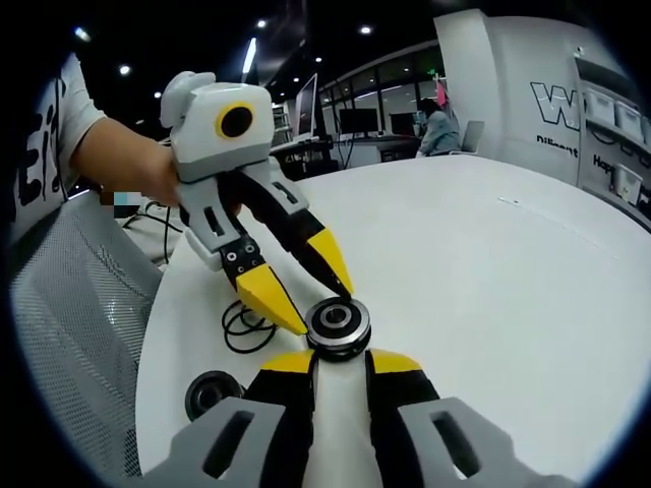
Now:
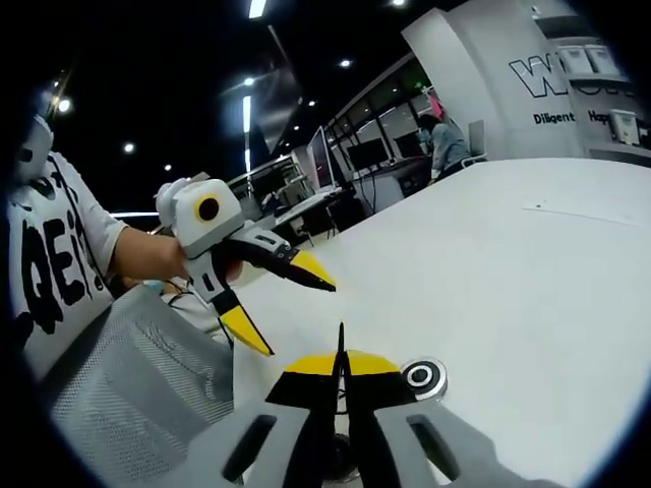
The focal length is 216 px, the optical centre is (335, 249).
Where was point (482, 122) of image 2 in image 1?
[483, 124]
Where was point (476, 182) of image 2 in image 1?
[458, 167]
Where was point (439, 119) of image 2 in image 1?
[441, 107]
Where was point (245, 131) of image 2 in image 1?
[244, 72]
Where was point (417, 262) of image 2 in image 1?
[372, 215]
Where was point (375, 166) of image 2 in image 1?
[363, 133]
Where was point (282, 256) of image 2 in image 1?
moved
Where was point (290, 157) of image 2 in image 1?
[282, 107]
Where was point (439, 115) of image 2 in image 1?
[442, 104]
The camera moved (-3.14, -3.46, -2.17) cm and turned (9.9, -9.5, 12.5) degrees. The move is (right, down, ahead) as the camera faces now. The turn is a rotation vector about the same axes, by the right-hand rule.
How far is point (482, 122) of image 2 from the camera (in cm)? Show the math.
Match in image 1: (483, 124)
Lens distortion: too large to triangulate
Estimated depth ≈ 141.2 cm
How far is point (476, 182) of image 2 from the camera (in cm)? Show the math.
Match in image 1: (458, 167)
Lens distortion: too large to triangulate
Estimated depth ≈ 56.4 cm
